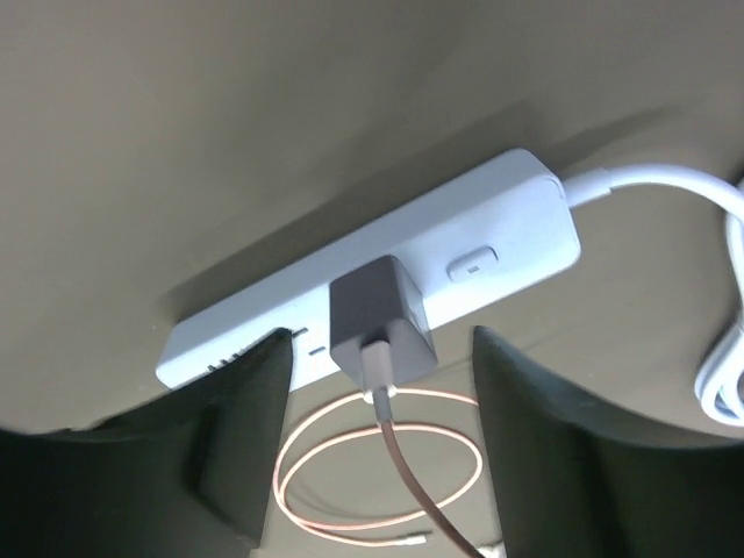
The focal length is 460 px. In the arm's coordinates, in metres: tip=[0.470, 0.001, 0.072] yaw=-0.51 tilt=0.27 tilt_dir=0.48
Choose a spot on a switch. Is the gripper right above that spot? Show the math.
Switch: pixel (471, 263)
Where the gripper would land: (380, 337)
Gap right in the image: about 0.036 m
Gap up in the image: about 0.011 m
Image right, in the arm's axes = (cos(yaw), sin(yaw)) = (cos(-0.51), sin(-0.51)) = (0.873, -0.488)
Image up, in the arm's axes = (-sin(yaw), cos(yaw)) = (0.488, 0.873)
Move = gap right * image right + gap up * image up = 0.036 * (0.873, -0.488) + 0.011 * (0.488, 0.873) = (0.037, -0.008) m
New position = tip + move = (0.470, 0.001) + (0.037, -0.008) = (0.507, -0.007) m
Length of the move = sqrt(0.037^2 + (-0.008)^2) = 0.038 m
Lined up (within 0.02 m)? 0.038 >= 0.02, so no
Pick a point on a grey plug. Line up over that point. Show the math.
Grey plug: pixel (378, 317)
Where the gripper would land: (380, 337)
Gap right in the image: about -0.001 m
Gap up in the image: about 0.013 m
Image right, in the arm's axes = (cos(yaw), sin(yaw)) = (cos(-0.51), sin(-0.51)) = (0.873, -0.488)
Image up, in the arm's axes = (-sin(yaw), cos(yaw)) = (0.488, 0.873)
Move = gap right * image right + gap up * image up = -0.001 * (0.873, -0.488) + 0.013 * (0.488, 0.873) = (0.005, 0.012) m
New position = tip + move = (0.470, 0.001) + (0.005, 0.012) = (0.475, 0.013) m
Length of the move = sqrt(0.005^2 + 0.012^2) = 0.013 m
Lined up already (within 0.02 m)? 0.013 < 0.02, so yes
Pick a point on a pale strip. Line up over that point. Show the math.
Pale strip: pixel (500, 233)
Where the gripper would land: (380, 337)
Gap right in the image: about 0.045 m
Gap up in the image: about 0.023 m
Image right, in the arm's axes = (cos(yaw), sin(yaw)) = (cos(-0.51), sin(-0.51)) = (0.873, -0.488)
Image up, in the arm's axes = (-sin(yaw), cos(yaw)) = (0.488, 0.873)
Move = gap right * image right + gap up * image up = 0.045 * (0.873, -0.488) + 0.023 * (0.488, 0.873) = (0.051, -0.002) m
New position = tip + move = (0.470, 0.001) + (0.051, -0.002) = (0.521, -0.001) m
Length of the move = sqrt(0.051^2 + (-0.002)^2) = 0.051 m
Lined up already (within 0.02 m)? 0.051 >= 0.02, so no
